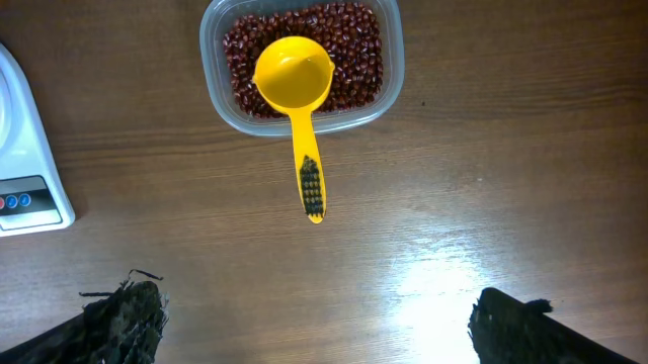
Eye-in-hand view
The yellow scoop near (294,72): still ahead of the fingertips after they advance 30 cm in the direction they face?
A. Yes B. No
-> B. No
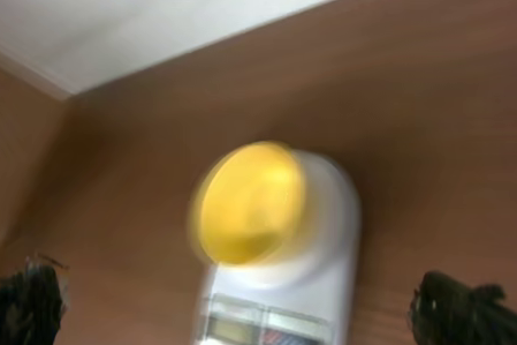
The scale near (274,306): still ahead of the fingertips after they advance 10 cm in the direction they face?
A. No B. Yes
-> B. Yes
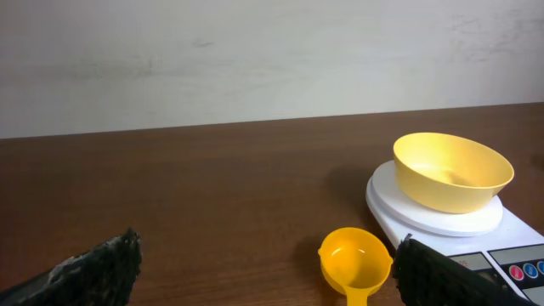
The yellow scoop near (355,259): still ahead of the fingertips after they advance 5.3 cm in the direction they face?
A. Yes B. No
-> A. Yes
